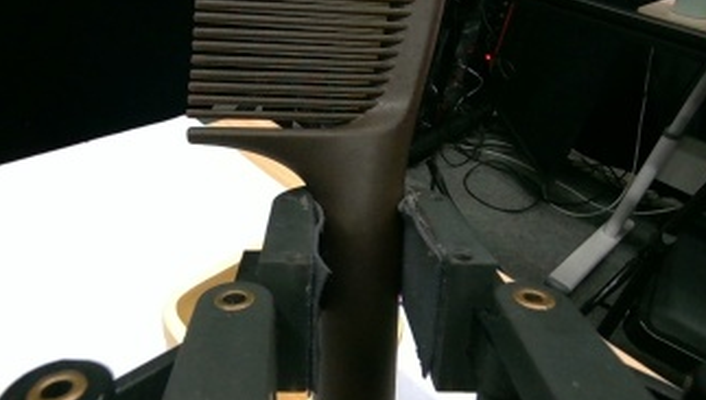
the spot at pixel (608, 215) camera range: 171 cm
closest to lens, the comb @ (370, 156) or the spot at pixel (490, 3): The comb @ (370, 156)
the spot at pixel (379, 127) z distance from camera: 10 cm
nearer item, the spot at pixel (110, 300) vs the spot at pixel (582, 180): The spot at pixel (110, 300)
